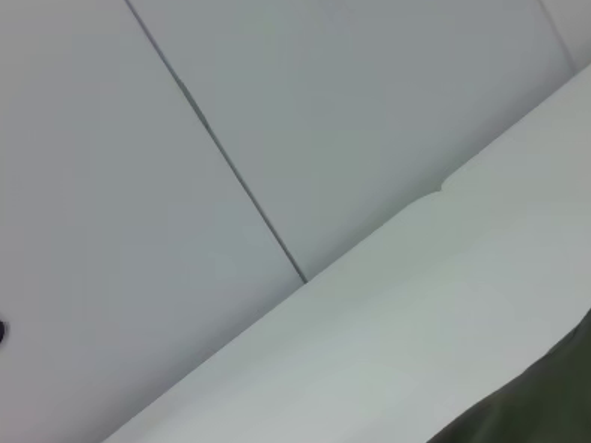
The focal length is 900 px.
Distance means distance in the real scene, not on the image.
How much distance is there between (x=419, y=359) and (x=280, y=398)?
0.417 ft

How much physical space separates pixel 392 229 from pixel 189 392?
0.821 feet

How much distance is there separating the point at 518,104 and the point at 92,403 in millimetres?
546

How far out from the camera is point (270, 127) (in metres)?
0.90

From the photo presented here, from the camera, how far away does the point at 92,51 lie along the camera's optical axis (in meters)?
0.83

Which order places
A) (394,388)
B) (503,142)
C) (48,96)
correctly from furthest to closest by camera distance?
1. (503,142)
2. (48,96)
3. (394,388)

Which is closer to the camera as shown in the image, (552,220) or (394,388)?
(394,388)

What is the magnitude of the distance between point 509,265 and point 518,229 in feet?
0.19

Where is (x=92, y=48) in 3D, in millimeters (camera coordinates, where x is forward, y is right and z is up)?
(832, -188, 160)

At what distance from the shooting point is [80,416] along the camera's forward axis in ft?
2.82

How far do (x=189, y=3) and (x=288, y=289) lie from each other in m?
0.30

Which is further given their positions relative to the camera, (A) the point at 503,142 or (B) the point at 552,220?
(A) the point at 503,142

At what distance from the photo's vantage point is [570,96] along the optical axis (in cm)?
93.2

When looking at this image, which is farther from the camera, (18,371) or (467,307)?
(18,371)

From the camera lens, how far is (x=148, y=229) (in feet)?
2.85

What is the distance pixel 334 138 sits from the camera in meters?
0.93

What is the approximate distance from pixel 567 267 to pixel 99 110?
0.45 m

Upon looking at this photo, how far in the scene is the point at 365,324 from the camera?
0.73 metres

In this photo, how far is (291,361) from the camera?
0.75 meters

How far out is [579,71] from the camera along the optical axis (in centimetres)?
102.0

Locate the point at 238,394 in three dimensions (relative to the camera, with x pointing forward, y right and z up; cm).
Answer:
(75.4, -4.7, -14.4)

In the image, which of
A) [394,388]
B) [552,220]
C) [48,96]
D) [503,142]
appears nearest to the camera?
[394,388]

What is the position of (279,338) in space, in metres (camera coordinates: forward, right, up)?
(0.810, -0.015, -0.105)
